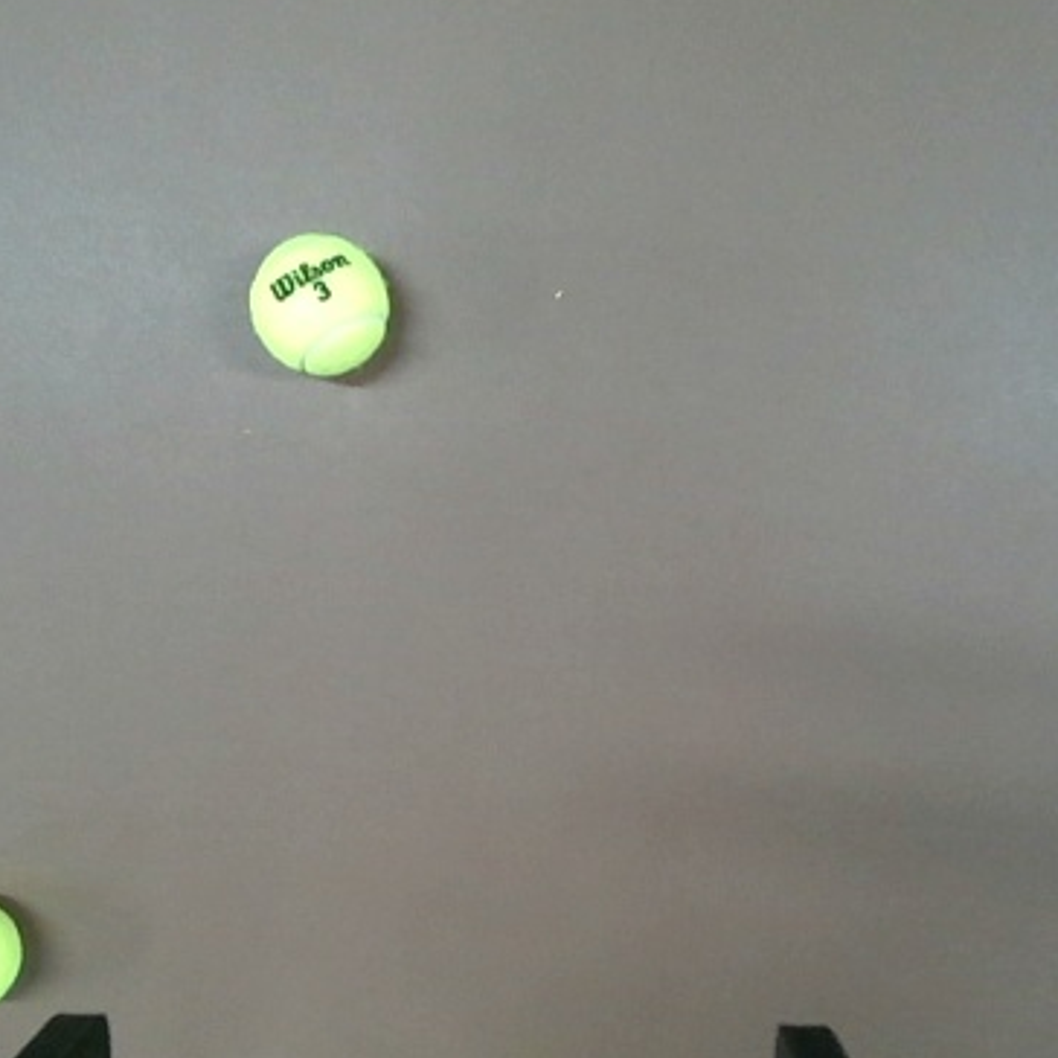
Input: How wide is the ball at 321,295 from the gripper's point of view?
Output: 6.7 cm
